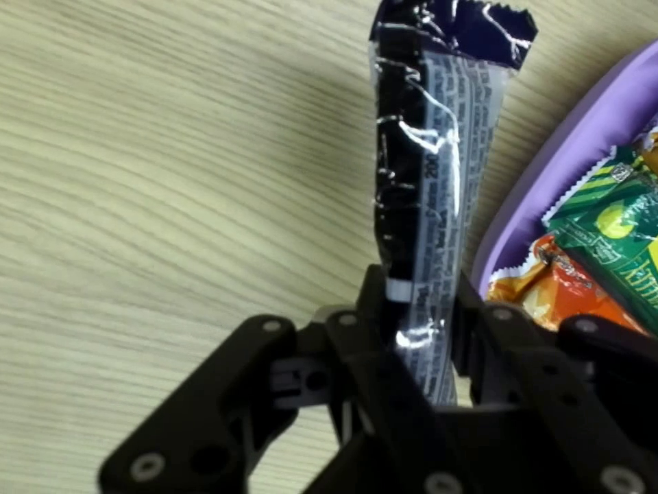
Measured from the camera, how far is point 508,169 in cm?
22.7

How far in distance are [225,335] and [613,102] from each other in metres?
0.197

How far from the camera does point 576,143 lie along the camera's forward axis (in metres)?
0.224

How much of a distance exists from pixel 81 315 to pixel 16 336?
0.086 ft

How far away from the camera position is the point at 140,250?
0.200m

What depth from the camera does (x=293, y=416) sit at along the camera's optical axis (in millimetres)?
124

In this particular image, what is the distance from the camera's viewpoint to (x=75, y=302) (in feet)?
0.657

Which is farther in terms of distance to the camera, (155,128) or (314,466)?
(314,466)

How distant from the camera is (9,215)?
0.186m

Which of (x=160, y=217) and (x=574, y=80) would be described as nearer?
(x=160, y=217)

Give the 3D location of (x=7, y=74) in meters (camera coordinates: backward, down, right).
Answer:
(-0.173, -0.060, -0.112)

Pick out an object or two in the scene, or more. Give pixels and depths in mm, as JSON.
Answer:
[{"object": "snack-bar wrapper", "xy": [429, 178], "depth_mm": 132}]

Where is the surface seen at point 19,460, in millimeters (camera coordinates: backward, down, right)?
(-213, 91, -133)

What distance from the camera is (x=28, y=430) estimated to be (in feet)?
0.690

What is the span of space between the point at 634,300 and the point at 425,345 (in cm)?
13.9

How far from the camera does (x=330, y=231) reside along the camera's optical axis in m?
0.216

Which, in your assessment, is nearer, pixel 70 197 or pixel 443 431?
pixel 443 431

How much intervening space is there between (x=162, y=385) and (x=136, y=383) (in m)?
0.011
